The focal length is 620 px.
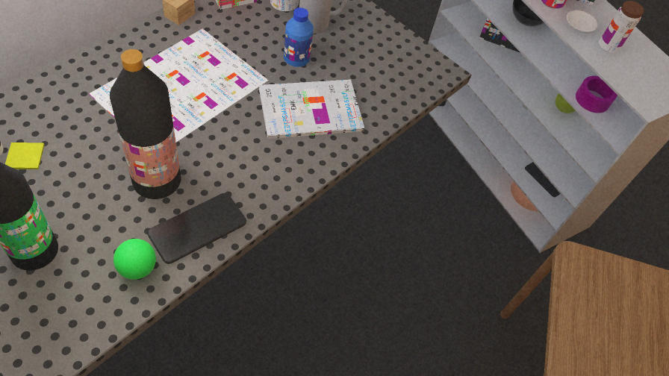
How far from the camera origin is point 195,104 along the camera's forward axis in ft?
4.124

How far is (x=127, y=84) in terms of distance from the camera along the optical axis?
0.909 metres

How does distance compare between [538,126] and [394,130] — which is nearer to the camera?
[394,130]

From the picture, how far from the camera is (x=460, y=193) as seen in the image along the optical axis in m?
2.279

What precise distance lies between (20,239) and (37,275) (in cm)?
10.2

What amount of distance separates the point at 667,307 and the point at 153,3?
159.9 cm

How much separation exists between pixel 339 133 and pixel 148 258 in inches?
18.36

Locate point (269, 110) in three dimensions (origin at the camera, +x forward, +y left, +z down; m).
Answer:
(1.258, 0.132, -0.157)

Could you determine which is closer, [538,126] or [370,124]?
[370,124]

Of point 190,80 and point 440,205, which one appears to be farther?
point 440,205

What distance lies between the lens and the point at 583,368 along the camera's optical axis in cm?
146.0

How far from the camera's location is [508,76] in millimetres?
2036

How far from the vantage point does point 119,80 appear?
3.004ft

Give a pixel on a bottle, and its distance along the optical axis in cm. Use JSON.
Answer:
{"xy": [298, 39], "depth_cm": 128.6}

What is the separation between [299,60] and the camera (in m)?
1.338

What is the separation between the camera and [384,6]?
9.271 ft

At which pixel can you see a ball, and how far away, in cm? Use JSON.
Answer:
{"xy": [134, 259], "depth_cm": 98.3}

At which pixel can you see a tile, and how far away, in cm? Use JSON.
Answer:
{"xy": [25, 155], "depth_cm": 113.4}

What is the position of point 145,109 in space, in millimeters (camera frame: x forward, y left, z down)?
(930, 284, -119)

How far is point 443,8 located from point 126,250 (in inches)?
62.00
